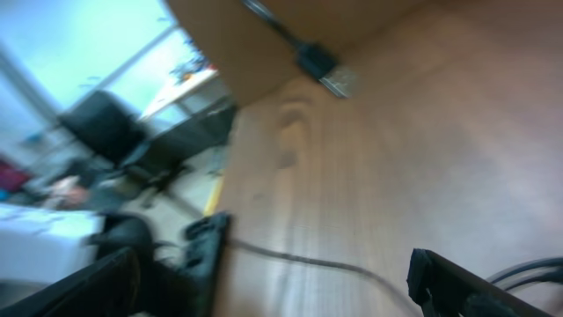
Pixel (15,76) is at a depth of 92.6 inches.
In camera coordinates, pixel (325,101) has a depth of 22.3 inches.
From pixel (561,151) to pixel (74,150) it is 136.9 inches.
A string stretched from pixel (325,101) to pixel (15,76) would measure 116.2 inches.
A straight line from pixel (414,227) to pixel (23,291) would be 14.4 inches long.
